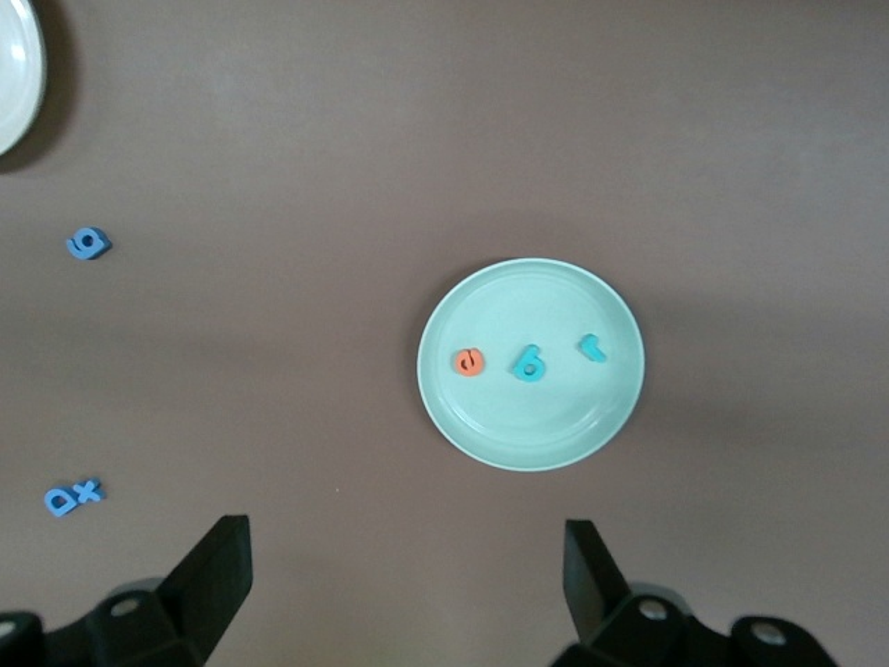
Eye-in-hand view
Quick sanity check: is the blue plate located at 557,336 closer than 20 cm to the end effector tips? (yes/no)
No.
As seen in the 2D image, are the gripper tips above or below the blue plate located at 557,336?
Below.
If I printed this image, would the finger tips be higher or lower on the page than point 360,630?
Higher.
